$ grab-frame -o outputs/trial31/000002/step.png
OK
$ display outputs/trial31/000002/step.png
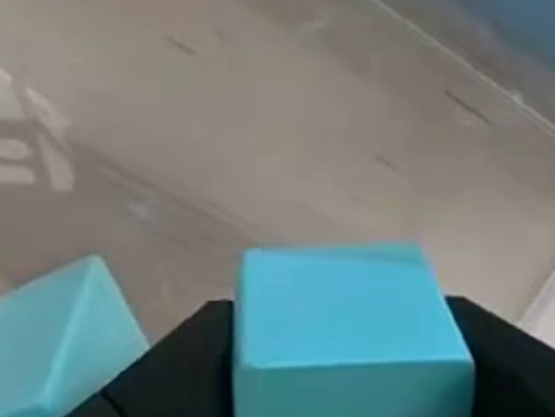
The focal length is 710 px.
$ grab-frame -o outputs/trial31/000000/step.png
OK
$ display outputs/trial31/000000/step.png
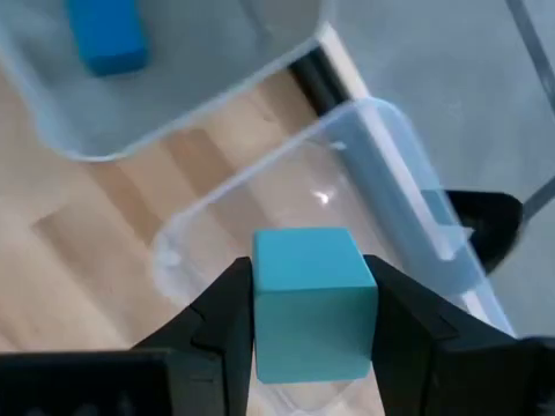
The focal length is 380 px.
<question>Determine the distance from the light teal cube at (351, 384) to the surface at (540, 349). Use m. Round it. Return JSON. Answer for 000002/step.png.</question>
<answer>{"estimate_m": 0.02}</answer>
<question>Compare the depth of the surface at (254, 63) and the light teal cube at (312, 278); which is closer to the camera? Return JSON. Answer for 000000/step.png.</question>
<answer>{"estimate": "light teal cube at (312, 278)"}</answer>
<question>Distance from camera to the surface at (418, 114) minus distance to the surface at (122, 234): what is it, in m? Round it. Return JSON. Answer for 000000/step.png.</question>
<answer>{"estimate_m": 1.07}</answer>
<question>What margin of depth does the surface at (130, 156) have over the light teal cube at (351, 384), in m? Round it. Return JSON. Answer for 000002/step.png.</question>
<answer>{"estimate_m": 0.06}</answer>
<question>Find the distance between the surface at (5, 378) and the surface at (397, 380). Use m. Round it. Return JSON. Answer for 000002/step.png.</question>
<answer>{"estimate_m": 0.05}</answer>
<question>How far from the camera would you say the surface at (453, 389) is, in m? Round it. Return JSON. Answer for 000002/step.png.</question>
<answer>{"estimate_m": 0.09}</answer>
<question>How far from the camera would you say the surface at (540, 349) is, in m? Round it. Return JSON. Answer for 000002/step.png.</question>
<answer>{"estimate_m": 0.08}</answer>
